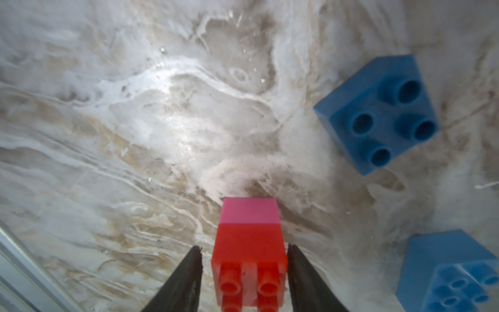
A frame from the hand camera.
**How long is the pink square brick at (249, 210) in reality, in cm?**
3.1

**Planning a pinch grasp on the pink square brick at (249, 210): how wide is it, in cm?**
1.5

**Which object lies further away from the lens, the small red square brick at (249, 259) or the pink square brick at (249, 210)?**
pink square brick

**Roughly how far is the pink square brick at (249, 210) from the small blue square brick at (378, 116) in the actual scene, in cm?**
7.1

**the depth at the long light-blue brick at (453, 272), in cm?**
9.8

